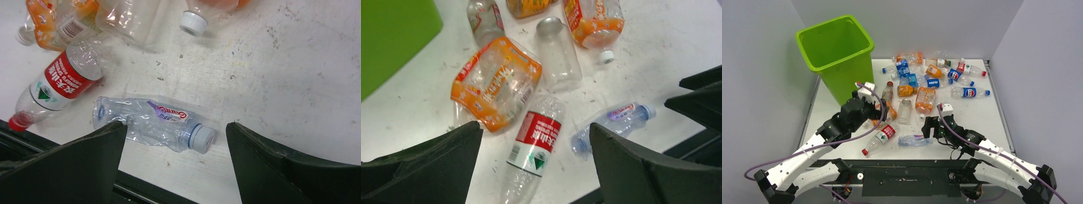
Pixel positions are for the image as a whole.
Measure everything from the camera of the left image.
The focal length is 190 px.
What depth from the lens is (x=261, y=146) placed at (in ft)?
0.297

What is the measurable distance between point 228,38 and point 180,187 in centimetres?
21.6

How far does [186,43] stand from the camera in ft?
0.865

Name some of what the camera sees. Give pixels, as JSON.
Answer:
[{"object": "clear crumpled plastic bottles", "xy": [153, 121]}]

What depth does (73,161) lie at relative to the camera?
0.248 ft

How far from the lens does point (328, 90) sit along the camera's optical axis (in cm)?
20.4

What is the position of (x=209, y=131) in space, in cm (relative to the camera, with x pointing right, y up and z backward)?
(3.5, -3.4, -21.3)

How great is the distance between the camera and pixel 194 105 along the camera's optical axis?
257 mm

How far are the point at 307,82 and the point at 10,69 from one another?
0.561 metres

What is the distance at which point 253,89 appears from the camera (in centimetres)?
23.1

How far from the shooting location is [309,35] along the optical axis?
0.212m

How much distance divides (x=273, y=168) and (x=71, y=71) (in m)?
0.275

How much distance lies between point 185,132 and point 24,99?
0.270 meters

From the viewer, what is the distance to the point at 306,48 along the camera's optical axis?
0.698 ft

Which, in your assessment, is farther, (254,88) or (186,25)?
(254,88)

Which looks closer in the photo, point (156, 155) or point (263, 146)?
point (263, 146)

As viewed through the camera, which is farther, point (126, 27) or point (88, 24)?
point (88, 24)

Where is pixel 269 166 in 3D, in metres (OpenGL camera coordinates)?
(0.039, -0.028, -0.080)
